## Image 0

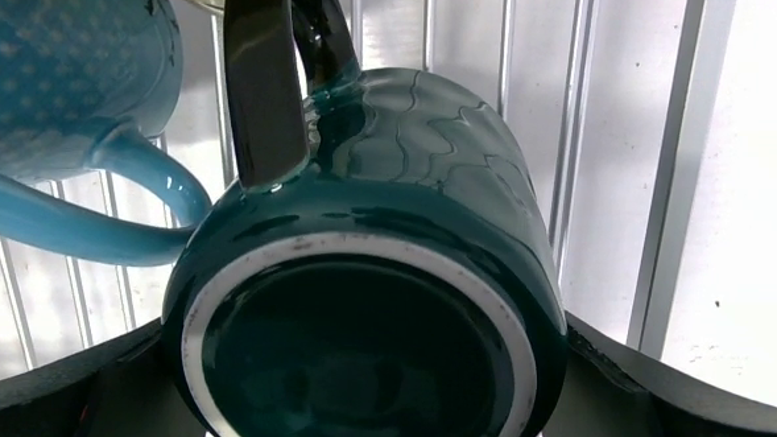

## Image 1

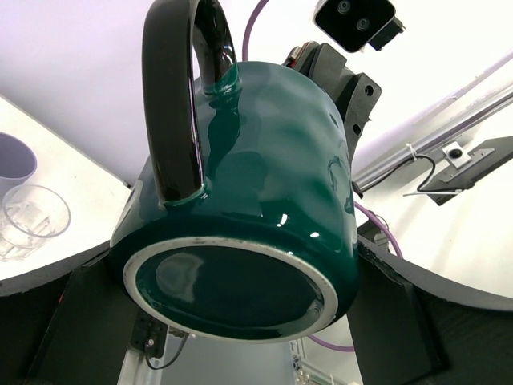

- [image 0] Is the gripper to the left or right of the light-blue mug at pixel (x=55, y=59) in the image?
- Right
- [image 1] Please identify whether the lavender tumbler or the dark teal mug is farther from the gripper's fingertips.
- The lavender tumbler
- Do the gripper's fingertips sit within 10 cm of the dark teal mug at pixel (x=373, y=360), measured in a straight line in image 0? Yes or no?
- Yes
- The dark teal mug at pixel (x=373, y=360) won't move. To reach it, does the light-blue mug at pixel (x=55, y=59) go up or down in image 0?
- Down
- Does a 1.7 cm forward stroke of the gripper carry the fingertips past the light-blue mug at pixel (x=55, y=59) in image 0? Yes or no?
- No
